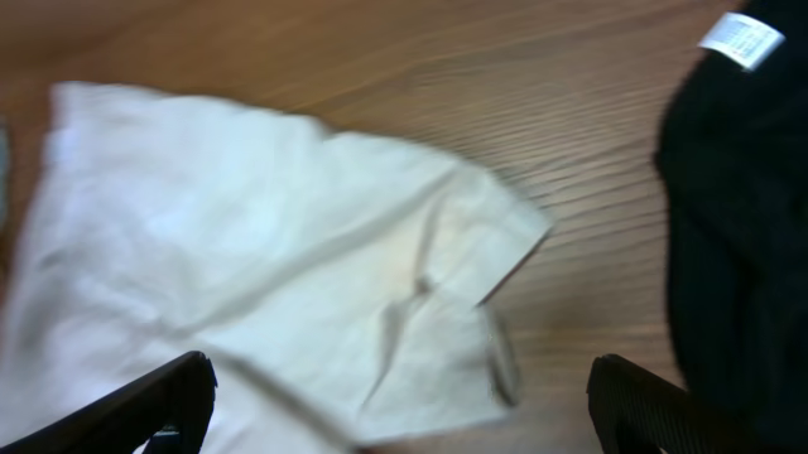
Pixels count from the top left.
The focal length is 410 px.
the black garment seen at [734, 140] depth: 10 in
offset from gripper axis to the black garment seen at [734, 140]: 8 in right and 1 in up
